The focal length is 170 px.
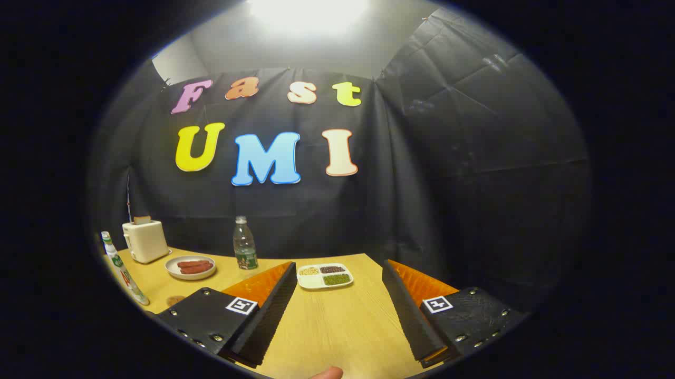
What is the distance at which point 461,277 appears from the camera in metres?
0.52

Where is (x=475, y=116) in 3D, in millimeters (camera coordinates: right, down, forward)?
(474, -330, 413)

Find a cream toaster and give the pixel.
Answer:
(145, 240)

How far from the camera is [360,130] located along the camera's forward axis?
1.00m

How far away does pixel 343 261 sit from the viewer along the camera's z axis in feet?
1.84

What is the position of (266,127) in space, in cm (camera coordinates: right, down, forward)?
(-41.3, -43.2, 80.7)

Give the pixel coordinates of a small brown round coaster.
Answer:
(174, 300)

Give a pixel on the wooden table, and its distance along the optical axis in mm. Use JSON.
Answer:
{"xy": [337, 321], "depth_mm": 246}

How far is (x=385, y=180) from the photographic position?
0.90 m

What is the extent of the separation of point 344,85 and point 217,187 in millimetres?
1139

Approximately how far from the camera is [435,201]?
0.68m

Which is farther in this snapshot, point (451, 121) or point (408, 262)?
point (408, 262)

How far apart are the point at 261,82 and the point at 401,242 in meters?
1.40

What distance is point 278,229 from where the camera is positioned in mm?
764

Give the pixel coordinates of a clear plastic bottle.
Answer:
(245, 243)

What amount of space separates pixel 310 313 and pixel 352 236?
63.1 centimetres

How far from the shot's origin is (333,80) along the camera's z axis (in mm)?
1007

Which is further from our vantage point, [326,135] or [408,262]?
[326,135]

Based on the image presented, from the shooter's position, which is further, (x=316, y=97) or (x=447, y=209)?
(x=316, y=97)

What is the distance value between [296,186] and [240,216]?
1.060 feet

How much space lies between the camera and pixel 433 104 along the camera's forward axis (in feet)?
1.98
